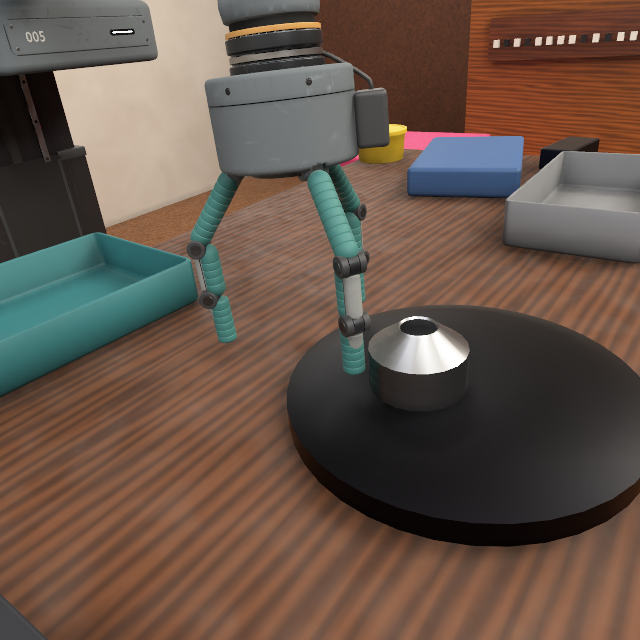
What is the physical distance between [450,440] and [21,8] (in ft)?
2.297

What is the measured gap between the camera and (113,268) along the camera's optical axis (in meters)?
0.694

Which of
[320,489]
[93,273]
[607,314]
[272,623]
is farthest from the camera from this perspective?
[93,273]

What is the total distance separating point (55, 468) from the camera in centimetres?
37.5

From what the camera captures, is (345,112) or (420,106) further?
(420,106)

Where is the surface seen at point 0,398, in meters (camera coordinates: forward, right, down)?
(0.457, -0.275, 0.068)

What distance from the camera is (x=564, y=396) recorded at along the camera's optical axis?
35.9 centimetres

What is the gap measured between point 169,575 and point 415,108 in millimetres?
3897

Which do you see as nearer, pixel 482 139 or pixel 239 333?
pixel 239 333

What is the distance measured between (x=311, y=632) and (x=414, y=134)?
7.581 feet

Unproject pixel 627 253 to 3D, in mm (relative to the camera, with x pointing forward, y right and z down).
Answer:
(599, 346, -75)

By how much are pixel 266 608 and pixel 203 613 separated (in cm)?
3.2

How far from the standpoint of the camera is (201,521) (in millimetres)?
324

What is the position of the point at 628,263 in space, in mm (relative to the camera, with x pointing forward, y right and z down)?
(606, 352, -64)

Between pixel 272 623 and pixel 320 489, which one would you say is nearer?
pixel 272 623

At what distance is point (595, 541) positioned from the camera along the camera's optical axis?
291 millimetres

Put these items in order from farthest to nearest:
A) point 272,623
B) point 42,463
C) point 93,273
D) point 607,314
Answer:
point 93,273 → point 607,314 → point 42,463 → point 272,623

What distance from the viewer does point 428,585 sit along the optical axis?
0.276 meters

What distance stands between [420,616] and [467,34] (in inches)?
148.12

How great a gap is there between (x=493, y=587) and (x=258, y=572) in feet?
0.406

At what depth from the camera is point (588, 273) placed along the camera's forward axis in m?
0.590

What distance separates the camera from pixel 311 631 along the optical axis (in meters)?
0.259

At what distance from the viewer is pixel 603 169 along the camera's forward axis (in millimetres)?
838
